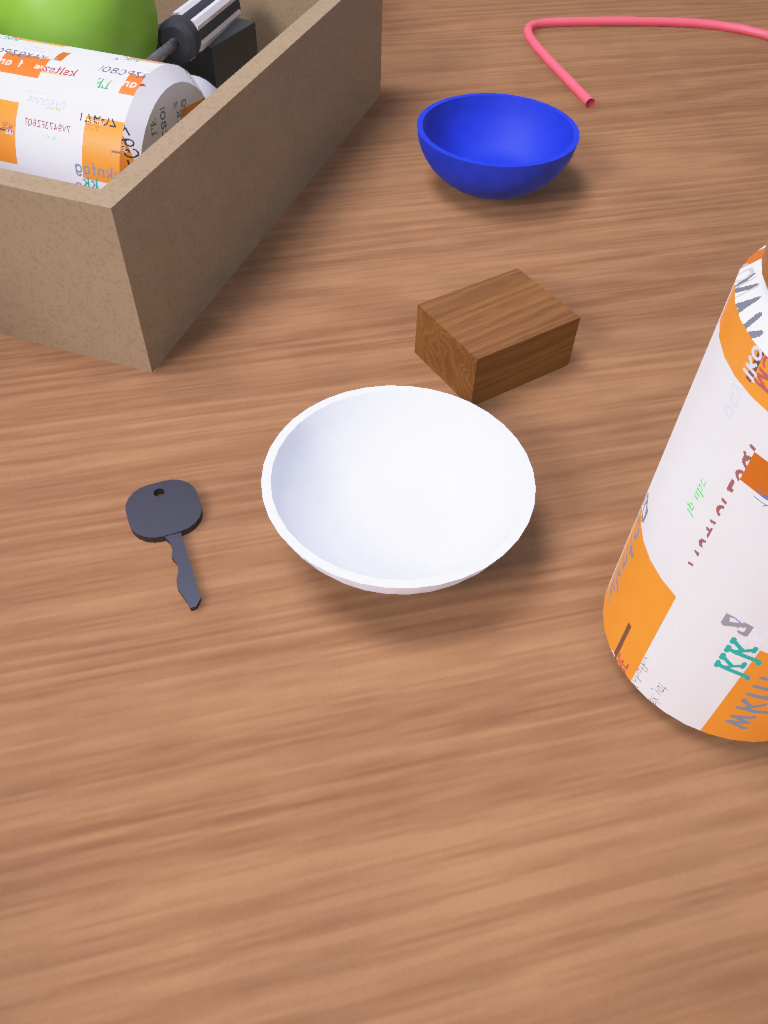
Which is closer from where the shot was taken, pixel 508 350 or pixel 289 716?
pixel 289 716

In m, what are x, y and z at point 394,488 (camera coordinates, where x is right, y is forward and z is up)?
(0.004, 0.297, 0.009)

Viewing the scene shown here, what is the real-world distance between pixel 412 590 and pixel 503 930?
0.09m

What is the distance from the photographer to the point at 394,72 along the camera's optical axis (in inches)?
21.71

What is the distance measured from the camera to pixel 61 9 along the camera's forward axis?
382mm

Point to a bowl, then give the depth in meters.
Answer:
[398, 488], 0.297 meters

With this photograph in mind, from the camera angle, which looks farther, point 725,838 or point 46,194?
point 46,194

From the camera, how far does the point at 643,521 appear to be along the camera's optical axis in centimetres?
22.4

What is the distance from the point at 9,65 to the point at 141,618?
0.833ft

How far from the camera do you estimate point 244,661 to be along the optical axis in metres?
0.25

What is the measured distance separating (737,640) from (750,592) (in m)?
0.02

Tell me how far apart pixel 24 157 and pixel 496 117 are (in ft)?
0.86

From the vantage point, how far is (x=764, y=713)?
220 millimetres

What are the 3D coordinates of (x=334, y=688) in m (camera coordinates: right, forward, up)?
(-0.015, 0.248, -0.055)

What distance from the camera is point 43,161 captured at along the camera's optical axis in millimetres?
343

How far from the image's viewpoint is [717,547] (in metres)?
0.19

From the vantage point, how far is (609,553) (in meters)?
0.28

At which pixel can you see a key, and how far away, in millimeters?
[169, 525], 284 millimeters

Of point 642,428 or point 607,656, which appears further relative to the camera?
point 642,428
